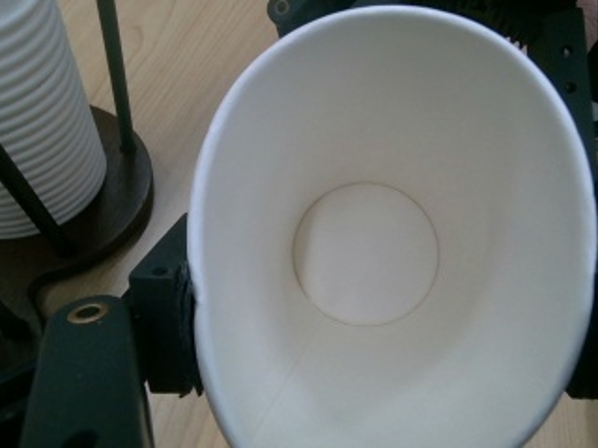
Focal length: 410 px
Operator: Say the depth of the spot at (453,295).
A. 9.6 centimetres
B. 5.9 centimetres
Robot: A.
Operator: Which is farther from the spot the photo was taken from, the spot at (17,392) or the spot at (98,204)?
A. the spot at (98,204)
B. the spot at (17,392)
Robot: A.
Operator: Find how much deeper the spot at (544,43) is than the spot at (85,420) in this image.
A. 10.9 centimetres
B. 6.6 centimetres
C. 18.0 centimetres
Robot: B.
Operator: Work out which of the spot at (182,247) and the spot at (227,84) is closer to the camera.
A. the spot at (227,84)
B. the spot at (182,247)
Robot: B.
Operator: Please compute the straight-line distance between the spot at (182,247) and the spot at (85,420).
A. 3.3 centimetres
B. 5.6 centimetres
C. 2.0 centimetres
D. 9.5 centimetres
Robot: A.
